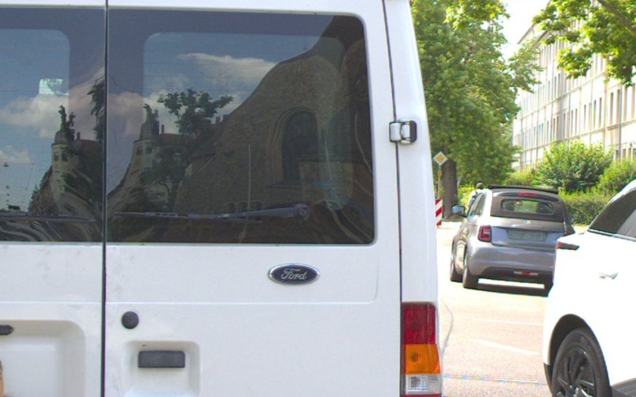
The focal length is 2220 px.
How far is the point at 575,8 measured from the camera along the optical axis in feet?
198

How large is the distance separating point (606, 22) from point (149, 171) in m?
57.8

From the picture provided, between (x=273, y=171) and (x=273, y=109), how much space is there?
0.87ft

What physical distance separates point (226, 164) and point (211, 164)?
59mm

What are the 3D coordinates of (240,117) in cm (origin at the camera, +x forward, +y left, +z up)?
(852, 30, 31)

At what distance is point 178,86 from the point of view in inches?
329

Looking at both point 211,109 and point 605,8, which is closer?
point 211,109

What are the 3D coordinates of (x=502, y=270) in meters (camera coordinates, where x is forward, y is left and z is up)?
(31.48, -2.61, -1.01)

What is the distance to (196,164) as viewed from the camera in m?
8.44

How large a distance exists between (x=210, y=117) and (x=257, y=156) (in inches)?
9.2

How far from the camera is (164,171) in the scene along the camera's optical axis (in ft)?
27.9

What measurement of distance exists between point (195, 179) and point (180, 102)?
0.30m

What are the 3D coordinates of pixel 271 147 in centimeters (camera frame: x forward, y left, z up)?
(845, 18, 19)

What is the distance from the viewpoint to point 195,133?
8479 mm

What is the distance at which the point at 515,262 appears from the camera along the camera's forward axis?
31.4m

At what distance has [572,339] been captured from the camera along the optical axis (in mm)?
11658

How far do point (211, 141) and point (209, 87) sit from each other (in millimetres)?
208

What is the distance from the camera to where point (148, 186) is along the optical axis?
846 cm

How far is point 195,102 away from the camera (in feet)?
27.8

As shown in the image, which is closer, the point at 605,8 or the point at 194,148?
the point at 194,148
